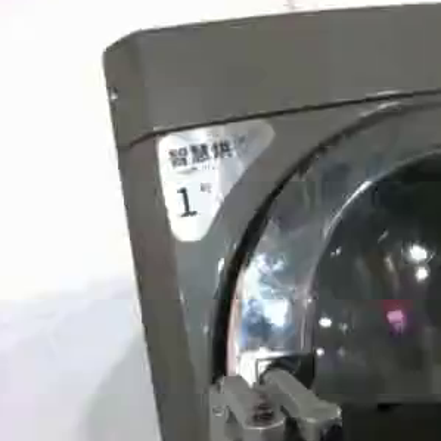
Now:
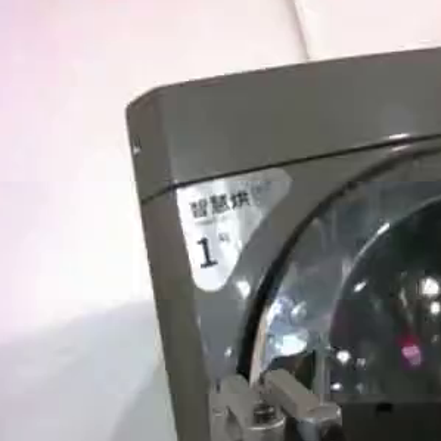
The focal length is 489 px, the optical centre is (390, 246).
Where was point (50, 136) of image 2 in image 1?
[26, 96]
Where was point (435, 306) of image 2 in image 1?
[421, 271]
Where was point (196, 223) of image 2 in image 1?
[176, 172]
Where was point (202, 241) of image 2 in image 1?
[182, 190]
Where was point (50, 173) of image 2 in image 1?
[27, 134]
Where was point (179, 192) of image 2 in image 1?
[158, 140]
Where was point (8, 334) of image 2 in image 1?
out of view
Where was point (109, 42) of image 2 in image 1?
[89, 0]
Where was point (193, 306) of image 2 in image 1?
[172, 256]
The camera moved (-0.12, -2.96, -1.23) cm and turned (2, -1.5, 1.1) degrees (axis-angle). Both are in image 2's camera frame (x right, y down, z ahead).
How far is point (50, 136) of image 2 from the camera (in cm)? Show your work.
In image 1: (26, 96)
Lens distortion: too large to triangulate
Depth ≈ 127.4 cm
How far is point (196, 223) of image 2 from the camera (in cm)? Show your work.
In image 1: (176, 172)
Lens distortion: small
Corrected for the turn = (176, 172) rotated by (-2, 1.5, -1.1) degrees = (191, 194)
Parallax in y = 194 − 223 = -29 px
Pixels from centre = 194 − 246 = -52 px
Depth = (focal length × move down − pixels from centre × move ahead) ÷ parallax = (489 × (-2.96) − (-52) × (-1.23)) ÷ (-29) = (-1447.44 − 63.96) ÷ (-29) = -1511.4 ÷ (-29) = 52.1 cm
